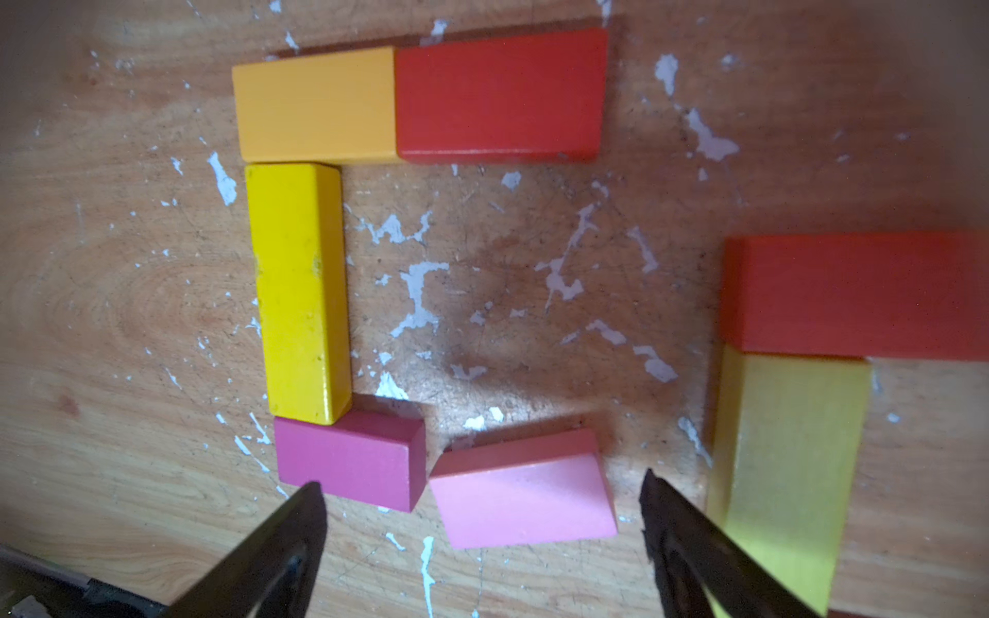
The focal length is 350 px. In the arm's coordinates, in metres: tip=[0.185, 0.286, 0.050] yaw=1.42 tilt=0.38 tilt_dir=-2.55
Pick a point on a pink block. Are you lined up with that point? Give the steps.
Pink block: pixel (521, 497)
Where the gripper would land: (513, 427)
Gap right in the picture ≈ 0.006 m
Gap up in the picture ≈ -0.017 m
Picture right, in the arm's axes = (cos(yaw), sin(yaw)) = (cos(1.42), sin(1.42)) = (0.150, 0.989)
Picture up, in the arm's axes = (-sin(yaw), cos(yaw)) = (-0.989, 0.150)
Move = gap right · picture right + gap up · picture up = 0.006 · (0.150, 0.989) + (-0.017) · (-0.989, 0.150) = (0.018, 0.003) m
New position = tip + move = (0.185, 0.286) + (0.018, 0.003) = (0.203, 0.289) m
Distance to move = √(0.018² + 0.003²) = 0.018 m
Lined up (within 0.02 m)? 0.018 < 0.02, so yes
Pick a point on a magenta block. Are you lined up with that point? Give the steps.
Magenta block: pixel (347, 460)
Where the gripper would land: (513, 427)
Gap right in the picture ≈ -0.062 m
Gap up in the picture ≈ -0.014 m
Picture right, in the arm's axes = (cos(yaw), sin(yaw)) = (cos(1.42), sin(1.42)) = (0.150, 0.989)
Picture up, in the arm's axes = (-sin(yaw), cos(yaw)) = (-0.989, 0.150)
Move = gap right · picture right + gap up · picture up = -0.062 · (0.150, 0.989) + (-0.014) · (-0.989, 0.150) = (0.005, -0.063) m
New position = tip + move = (0.185, 0.286) + (0.005, -0.063) = (0.190, 0.223) m
Distance to move = √(0.005² + (-0.063)²) = 0.063 m
Lined up (within 0.02 m)? 0.063 ≥ 0.02, so no
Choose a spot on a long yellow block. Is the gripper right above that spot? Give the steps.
Long yellow block: pixel (299, 291)
Where the gripper would land: (513, 427)
Gap right in the picture ≈ -0.078 m
Gap up in the picture ≈ 0.047 m
Picture right, in the arm's axes = (cos(yaw), sin(yaw)) = (cos(1.42), sin(1.42)) = (0.150, 0.989)
Picture up, in the arm's axes = (-sin(yaw), cos(yaw)) = (-0.989, 0.150)
Move = gap right · picture right + gap up · picture up = -0.078 · (0.150, 0.989) + 0.047 · (-0.989, 0.150) = (-0.058, -0.070) m
New position = tip + move = (0.185, 0.286) + (-0.058, -0.070) = (0.127, 0.216) m
Distance to move = √((-0.058)² + (-0.070)²) = 0.091 m
Lined up (within 0.02 m)? 0.091 ≥ 0.02, so no
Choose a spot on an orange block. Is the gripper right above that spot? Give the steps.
Orange block: pixel (315, 104)
Where the gripper would land: (513, 427)
Gap right in the picture ≈ -0.063 m
Gap up in the picture ≈ 0.105 m
Picture right, in the arm's axes = (cos(yaw), sin(yaw)) = (cos(1.42), sin(1.42)) = (0.150, 0.989)
Picture up, in the arm's axes = (-sin(yaw), cos(yaw)) = (-0.989, 0.150)
Move = gap right · picture right + gap up · picture up = -0.063 · (0.150, 0.989) + 0.105 · (-0.989, 0.150) = (-0.113, -0.047) m
New position = tip + move = (0.185, 0.286) + (-0.113, -0.047) = (0.072, 0.239) m
Distance to move = √((-0.113)² + (-0.047)²) = 0.122 m
Lined up (within 0.02 m)? 0.122 ≥ 0.02, so no
